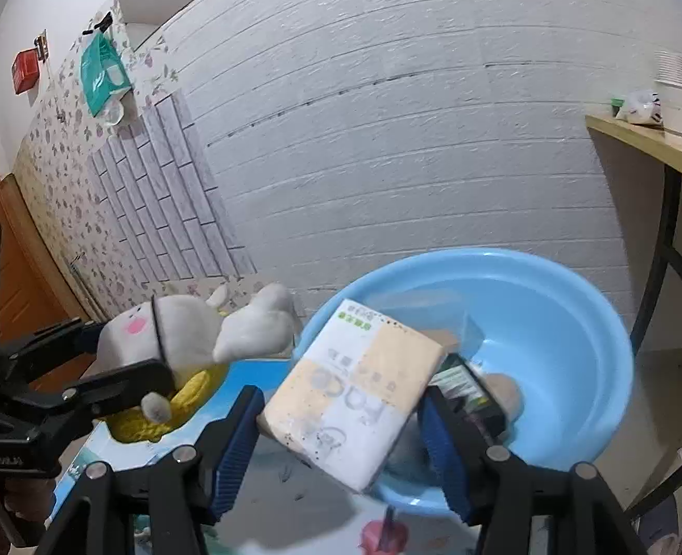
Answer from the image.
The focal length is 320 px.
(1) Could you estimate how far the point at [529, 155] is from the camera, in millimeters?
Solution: 525 mm.
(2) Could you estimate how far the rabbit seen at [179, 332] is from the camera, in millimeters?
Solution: 133 mm.
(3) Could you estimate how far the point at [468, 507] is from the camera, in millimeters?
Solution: 58 mm.
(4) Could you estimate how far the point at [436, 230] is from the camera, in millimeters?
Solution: 685 mm.
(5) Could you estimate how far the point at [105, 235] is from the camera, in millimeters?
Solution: 1085 mm.
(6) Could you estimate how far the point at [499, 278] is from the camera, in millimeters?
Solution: 285 mm.
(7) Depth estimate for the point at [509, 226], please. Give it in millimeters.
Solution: 619 mm.
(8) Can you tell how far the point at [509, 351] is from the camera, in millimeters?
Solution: 276 mm.
